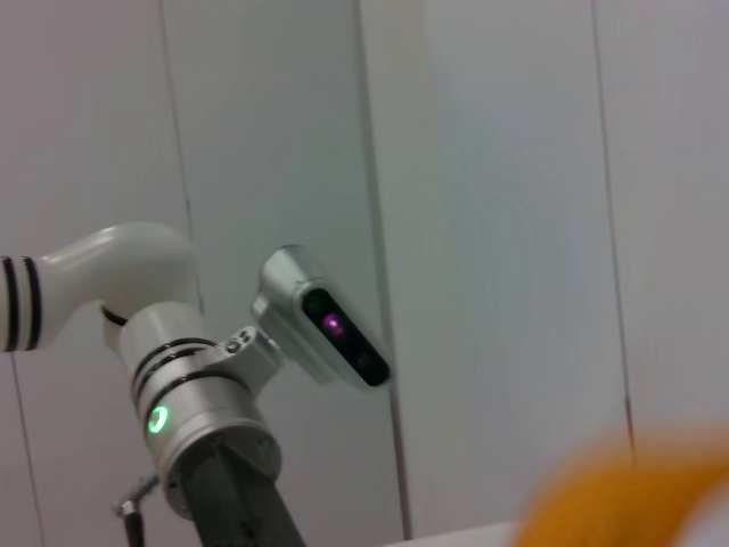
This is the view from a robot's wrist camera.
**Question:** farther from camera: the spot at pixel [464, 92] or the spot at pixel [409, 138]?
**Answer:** spot at pixel [409, 138]

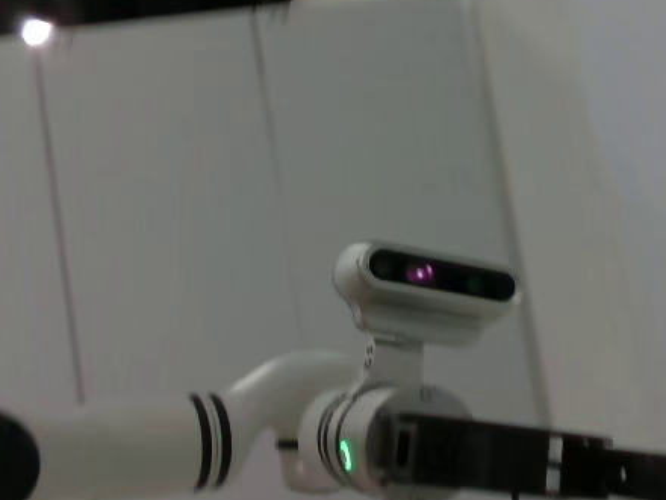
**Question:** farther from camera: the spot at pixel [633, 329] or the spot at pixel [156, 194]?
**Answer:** spot at pixel [156, 194]

